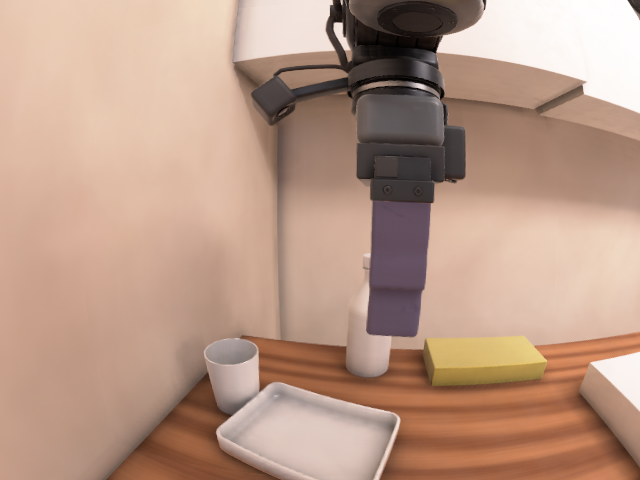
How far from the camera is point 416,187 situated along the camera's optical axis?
139 mm

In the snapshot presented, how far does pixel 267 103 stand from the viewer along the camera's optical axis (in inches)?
7.14

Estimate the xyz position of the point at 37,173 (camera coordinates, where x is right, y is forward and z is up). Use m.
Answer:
(-0.220, 0.157, 0.052)

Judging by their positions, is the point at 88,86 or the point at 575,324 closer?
the point at 88,86

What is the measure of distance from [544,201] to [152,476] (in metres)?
0.958

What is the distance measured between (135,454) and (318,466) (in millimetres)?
209

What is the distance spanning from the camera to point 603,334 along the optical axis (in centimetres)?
65.3

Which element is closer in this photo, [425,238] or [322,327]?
[425,238]

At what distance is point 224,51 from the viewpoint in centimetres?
42.9

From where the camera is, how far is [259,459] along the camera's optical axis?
0.789 feet

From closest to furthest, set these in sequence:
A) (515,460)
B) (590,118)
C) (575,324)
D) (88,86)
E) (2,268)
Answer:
(2,268), (88,86), (515,460), (590,118), (575,324)

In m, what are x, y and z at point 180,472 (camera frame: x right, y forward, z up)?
(-0.148, 0.227, -0.246)

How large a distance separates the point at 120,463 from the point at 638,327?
143.6cm

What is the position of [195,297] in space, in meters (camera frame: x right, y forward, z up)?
(-0.182, 0.409, -0.084)

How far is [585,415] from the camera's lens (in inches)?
9.92

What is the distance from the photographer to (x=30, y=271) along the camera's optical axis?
155 millimetres

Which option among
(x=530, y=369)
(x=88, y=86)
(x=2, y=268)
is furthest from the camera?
(x=530, y=369)

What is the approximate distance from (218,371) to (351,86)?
0.325 meters

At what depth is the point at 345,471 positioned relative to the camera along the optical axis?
0.247m

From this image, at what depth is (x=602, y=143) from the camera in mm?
577

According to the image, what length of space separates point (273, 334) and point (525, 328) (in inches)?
28.47

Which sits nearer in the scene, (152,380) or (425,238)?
(425,238)

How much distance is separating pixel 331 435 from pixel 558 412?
0.321 m
